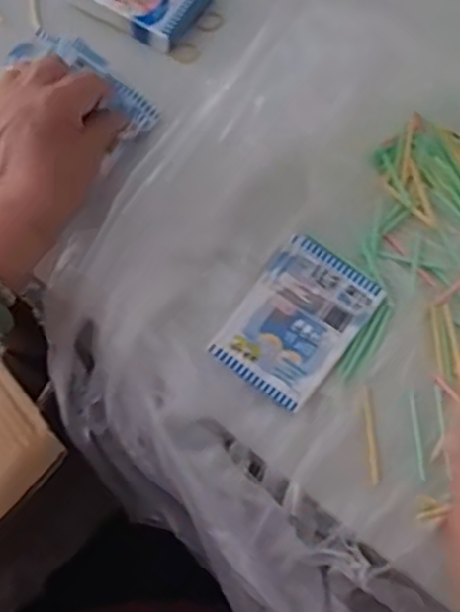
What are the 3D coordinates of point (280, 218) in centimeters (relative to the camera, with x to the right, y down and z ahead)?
(3.6, -6.0, 46.5)

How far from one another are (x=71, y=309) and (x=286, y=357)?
145mm

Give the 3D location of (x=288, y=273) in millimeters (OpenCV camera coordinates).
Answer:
(41, -22, 459)

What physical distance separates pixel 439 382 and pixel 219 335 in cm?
14.8

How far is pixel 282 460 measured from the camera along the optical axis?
0.417m

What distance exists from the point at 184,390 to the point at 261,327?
0.065 metres

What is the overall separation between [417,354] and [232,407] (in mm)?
127

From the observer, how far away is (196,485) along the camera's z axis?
0.397 m

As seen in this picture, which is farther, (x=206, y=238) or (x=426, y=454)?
(x=206, y=238)

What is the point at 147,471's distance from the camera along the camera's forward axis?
0.426 m

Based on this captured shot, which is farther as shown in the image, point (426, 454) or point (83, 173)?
point (83, 173)

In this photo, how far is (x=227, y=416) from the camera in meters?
0.430

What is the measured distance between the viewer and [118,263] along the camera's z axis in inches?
17.75

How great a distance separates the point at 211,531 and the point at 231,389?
0.301 ft

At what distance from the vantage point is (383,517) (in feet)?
1.317

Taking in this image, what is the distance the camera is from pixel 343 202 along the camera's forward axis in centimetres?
46.6

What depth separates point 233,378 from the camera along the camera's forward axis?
1.444 ft

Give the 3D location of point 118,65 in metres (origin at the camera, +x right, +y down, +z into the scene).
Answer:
(-0.111, -0.243, 0.699)

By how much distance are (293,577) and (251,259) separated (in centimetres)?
20.8

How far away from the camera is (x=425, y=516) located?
0.391 metres

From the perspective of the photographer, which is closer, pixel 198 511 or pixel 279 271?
pixel 198 511
